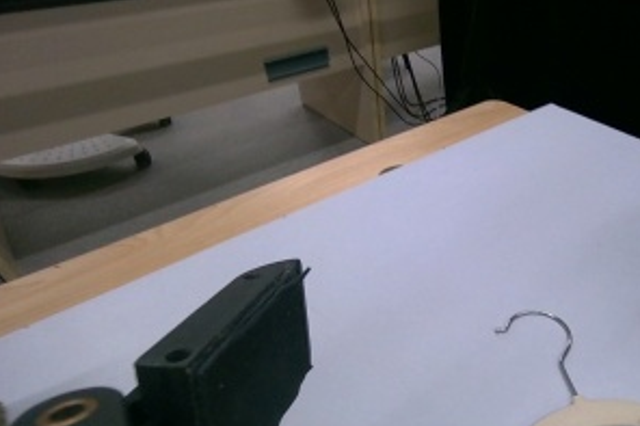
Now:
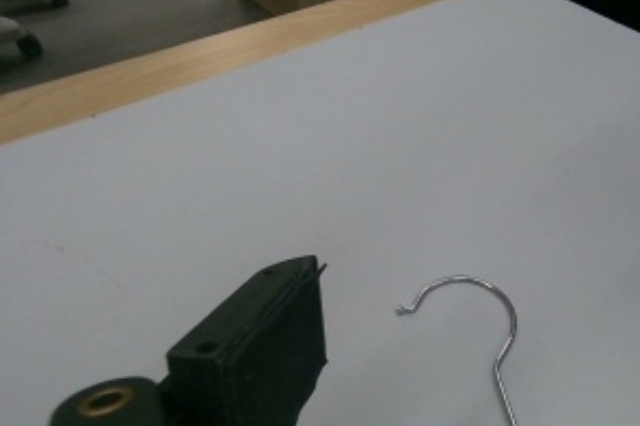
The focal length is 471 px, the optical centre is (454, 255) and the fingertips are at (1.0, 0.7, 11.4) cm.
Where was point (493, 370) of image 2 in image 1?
[559, 364]
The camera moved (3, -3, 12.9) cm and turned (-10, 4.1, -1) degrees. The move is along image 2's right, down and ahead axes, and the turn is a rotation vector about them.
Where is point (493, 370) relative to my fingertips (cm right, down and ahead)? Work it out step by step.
Match in image 1: (559, 364)
Lens distortion: small
Corrected for the turn = (559, 364) rotated by (10, -4.1, 1) degrees = (521, 281)
Shift in y = 281 - 370 = -89 px
Pixels from centre = 281 - 255 = 26 px
Depth = (focal length × move down - pixels from centre × move ahead) / shift = (471 × (-3) - 26 × 12.9) / (-89) = (-1413 - 335.4) / (-89) = -1748.4 / (-89) = 19.6 cm
Right of the camera = (x - centre x) × depth / focal length = (493 - 454) × 19.6 / 471 = 1.6 cm
Down from the camera = (y - centre y) × depth / focal length = (370 - 255) × 19.6 / 471 = 4.8 cm
From the fingertips = (right, down, depth) - fingertips = (1.6, 4.8, 19.6) - (1.0, 0.7, 11.4) = (0.6, 4.1, 8.2) cm
Between the fingers? no
